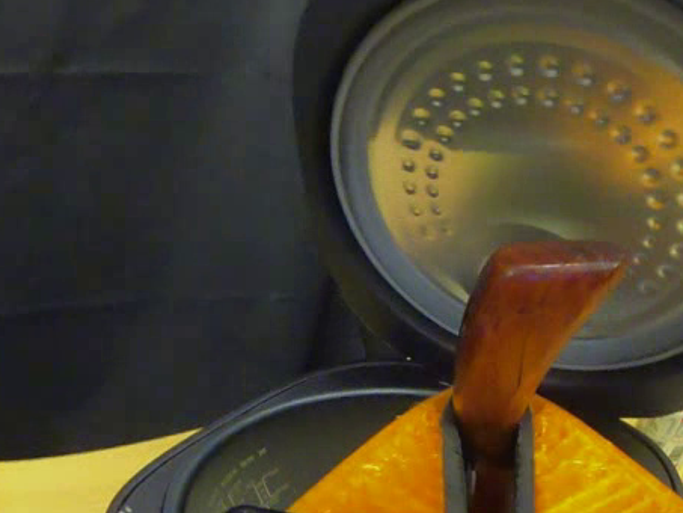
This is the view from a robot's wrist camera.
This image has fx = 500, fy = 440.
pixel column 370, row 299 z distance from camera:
25.0 cm.
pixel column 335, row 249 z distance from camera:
24.6 cm.
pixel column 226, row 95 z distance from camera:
72.7 cm.
